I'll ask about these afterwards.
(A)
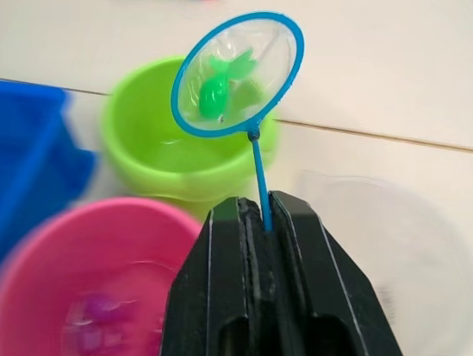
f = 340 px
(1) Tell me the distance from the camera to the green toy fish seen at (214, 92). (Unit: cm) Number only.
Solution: 18.1
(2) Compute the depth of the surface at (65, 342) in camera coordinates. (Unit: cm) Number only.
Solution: 19.7
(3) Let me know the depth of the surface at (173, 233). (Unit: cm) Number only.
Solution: 18.5
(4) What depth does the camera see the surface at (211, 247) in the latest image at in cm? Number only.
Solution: 6.7
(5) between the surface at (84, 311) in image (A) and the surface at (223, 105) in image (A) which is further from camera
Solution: surface at (84, 311) in image (A)
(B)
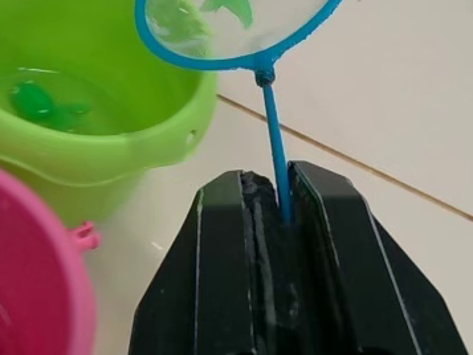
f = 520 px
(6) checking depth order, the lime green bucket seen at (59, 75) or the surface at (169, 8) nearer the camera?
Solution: surface at (169, 8)
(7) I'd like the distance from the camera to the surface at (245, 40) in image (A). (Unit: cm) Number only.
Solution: 18.2
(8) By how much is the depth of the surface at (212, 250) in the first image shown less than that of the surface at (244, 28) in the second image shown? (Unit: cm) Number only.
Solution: 10.0
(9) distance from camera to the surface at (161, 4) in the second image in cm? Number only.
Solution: 18.1
